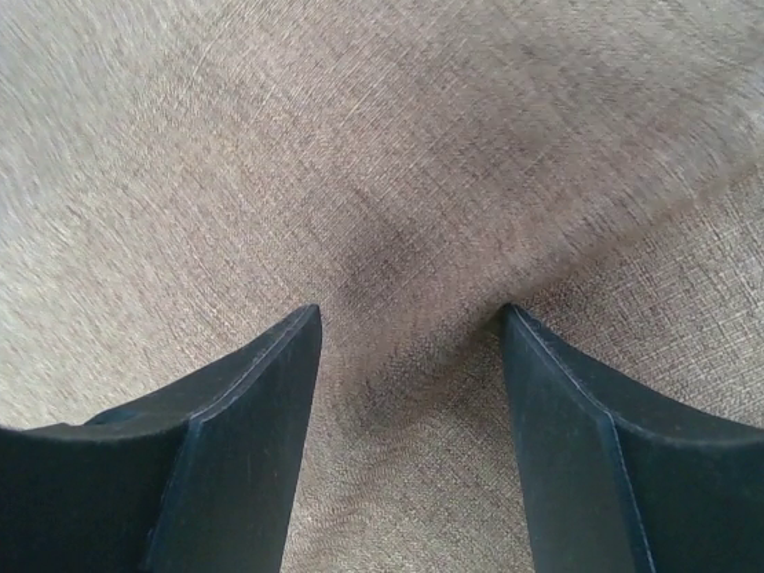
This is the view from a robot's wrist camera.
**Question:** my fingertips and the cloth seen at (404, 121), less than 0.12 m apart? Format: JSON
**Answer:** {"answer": true}

